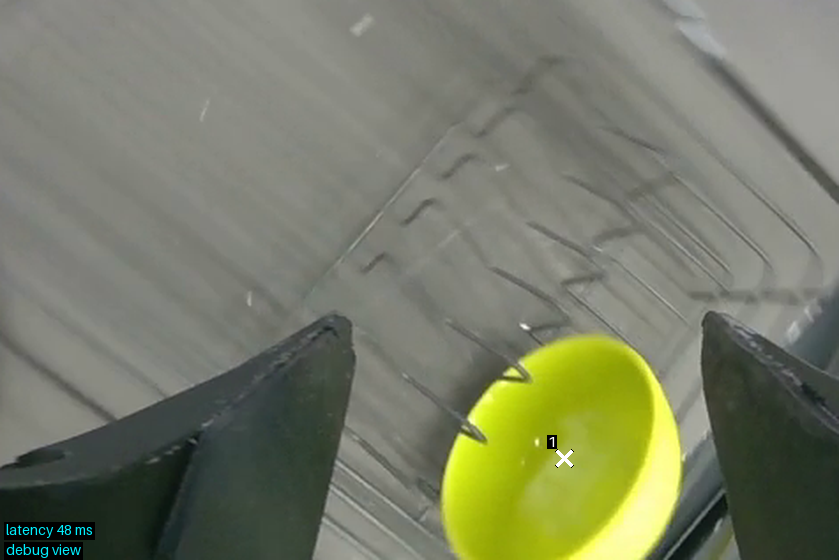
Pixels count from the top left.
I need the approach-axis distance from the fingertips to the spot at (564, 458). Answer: About 4.8 centimeters
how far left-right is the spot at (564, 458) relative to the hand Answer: 1.9 centimeters to the right
